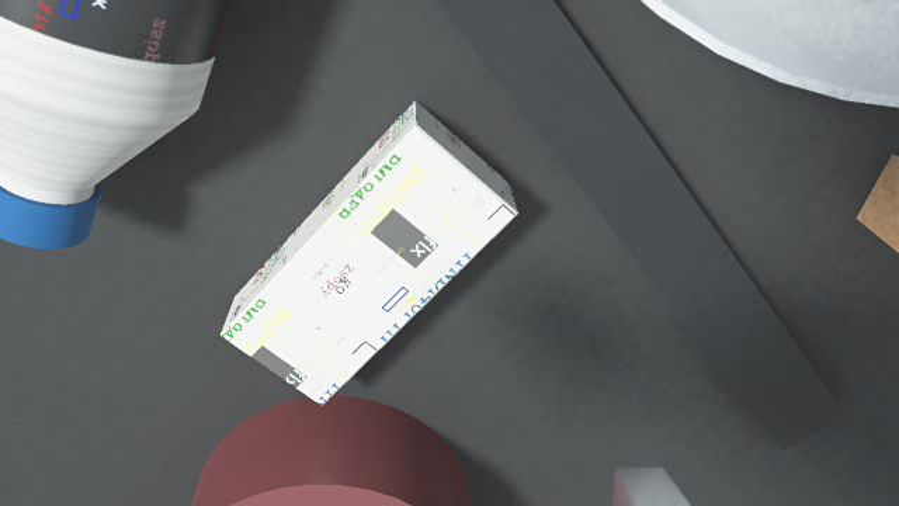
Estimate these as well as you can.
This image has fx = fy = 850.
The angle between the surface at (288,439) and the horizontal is 90°.
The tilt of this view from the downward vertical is 26°.
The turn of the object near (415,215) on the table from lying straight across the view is 47°.
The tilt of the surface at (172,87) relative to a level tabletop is 59°.
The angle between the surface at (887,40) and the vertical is 13°.
